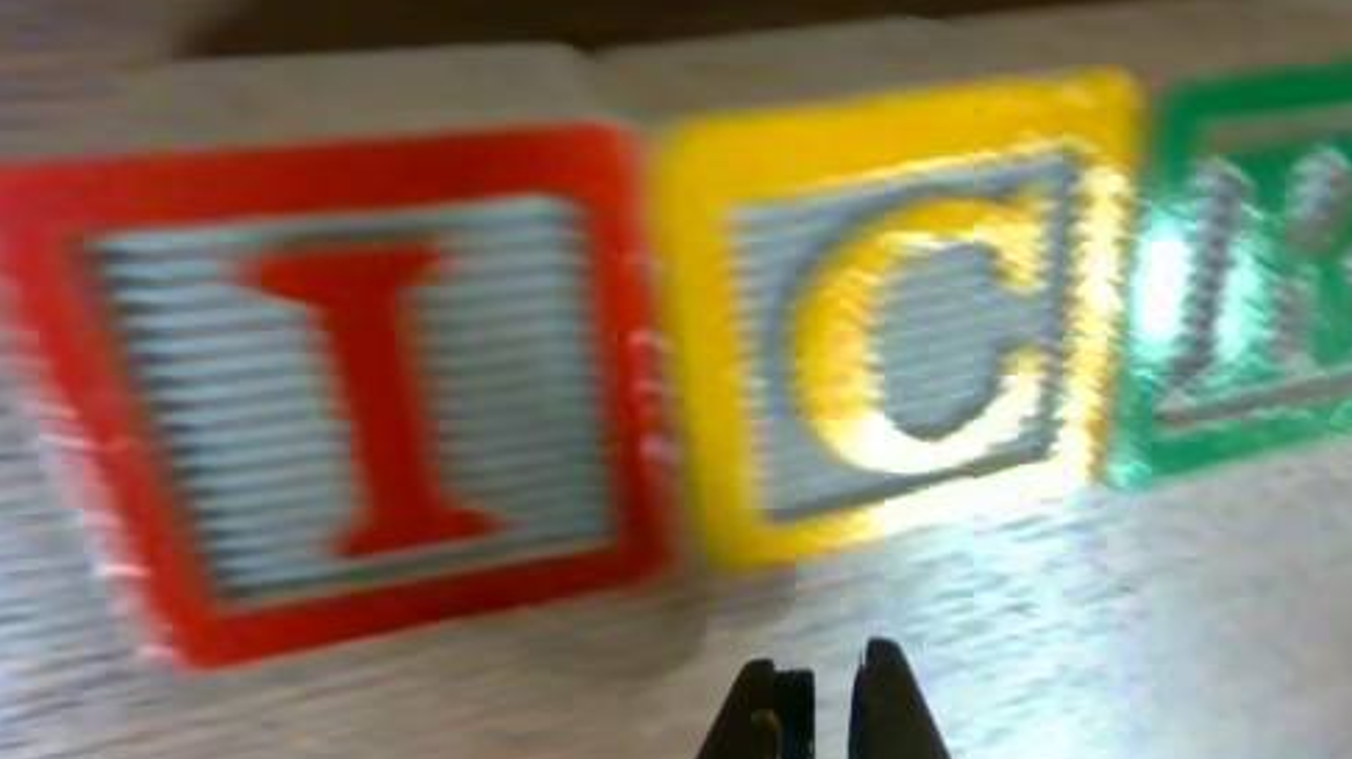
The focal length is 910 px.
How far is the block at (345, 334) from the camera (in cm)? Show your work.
Actual size ≈ 2.9 cm
Edge pixels: (41, 396), (638, 275)
Size in pixels = √((638 - 41)² + (396 - 275)²) = 609 px
Distance from the camera = focal length · actual size / size in pixels = 910 · 2.9 / 609 = 4.3 cm
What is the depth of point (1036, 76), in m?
0.051
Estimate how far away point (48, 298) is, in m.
0.040
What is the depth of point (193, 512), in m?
0.047
